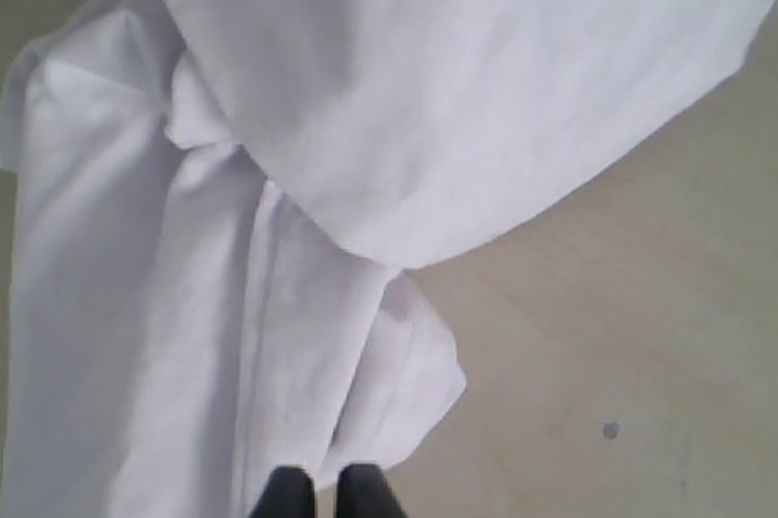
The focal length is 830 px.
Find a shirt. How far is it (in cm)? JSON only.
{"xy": [469, 85], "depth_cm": 18.0}
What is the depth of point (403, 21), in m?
0.174
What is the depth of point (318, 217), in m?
0.204
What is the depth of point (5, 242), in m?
0.297
